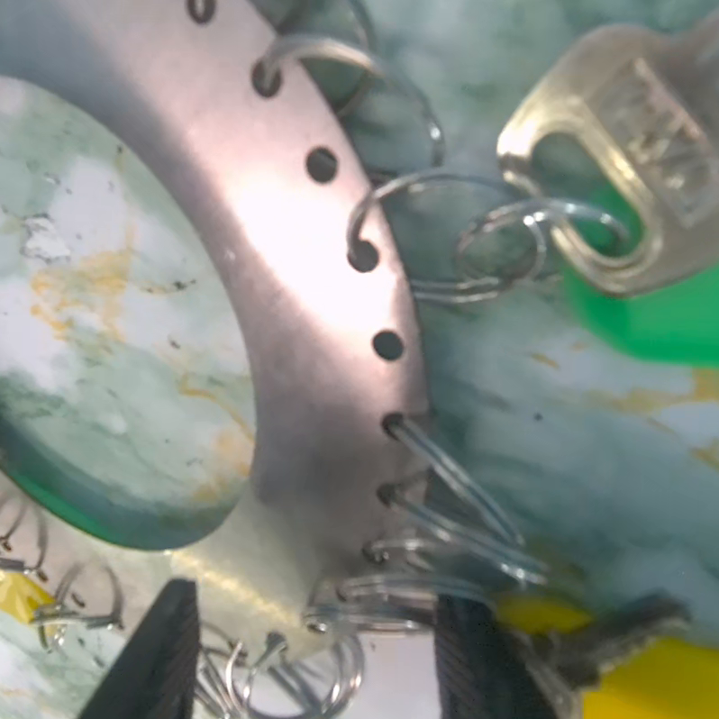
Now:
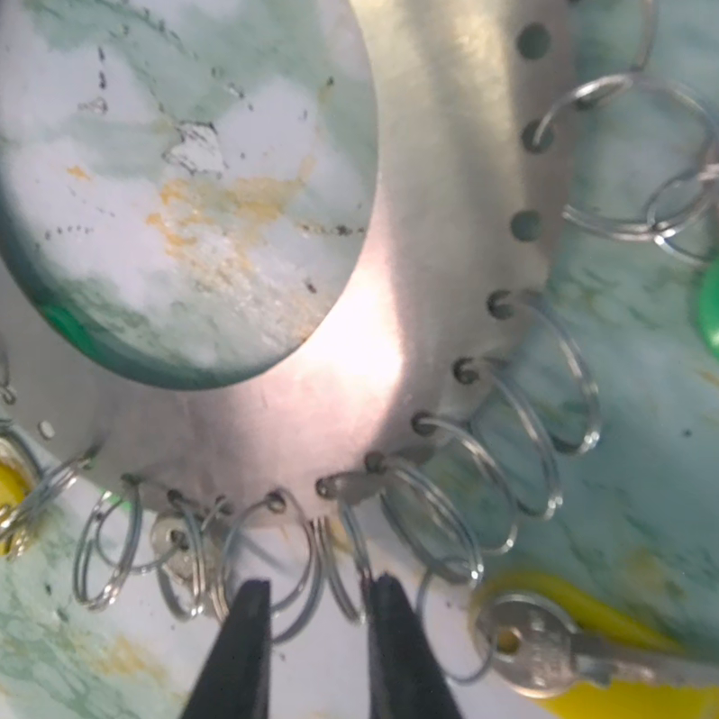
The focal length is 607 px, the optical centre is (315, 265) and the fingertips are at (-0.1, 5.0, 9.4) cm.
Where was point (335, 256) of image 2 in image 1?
[182, 311]
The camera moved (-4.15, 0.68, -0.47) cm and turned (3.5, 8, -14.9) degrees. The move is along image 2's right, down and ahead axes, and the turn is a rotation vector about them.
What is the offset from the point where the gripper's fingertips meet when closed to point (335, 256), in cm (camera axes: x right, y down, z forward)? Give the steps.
Match in image 1: (182, 311)
Lens distortion: small
With the camera's turn undone = (182, 311) rotated by (-3.5, -8, 14.9) degrees = (77, 302)
Disparity in x = 77 − 335 = -258 px
Pixels from centre = 77 − 315 = -238 px
Depth = (focal length × move right − pixels from centre × move ahead) / disparity = (607 × (-4.15) − (-238) × (-0.47)) / (-258) = (-2519.05 − 111.86) / (-258) = -2630.91 / (-258) = 10.2 cm
Right of the camera = (x − centre x) × depth / focal length = (335 − 315) × 10.2 / 607 = 0.3 cm
Down from the camera = (y − centre y) × depth / focal length = (256 − 265) × 10.2 / 607 = -0.2 cm
From the fingertips = (right, down, depth) − fingertips = (0.3, -0.2, 10.2) − (-0.1, 5.0, 9.4) = (0.4, -5.2, 0.8) cm
Is that point where the fingertips would close? no
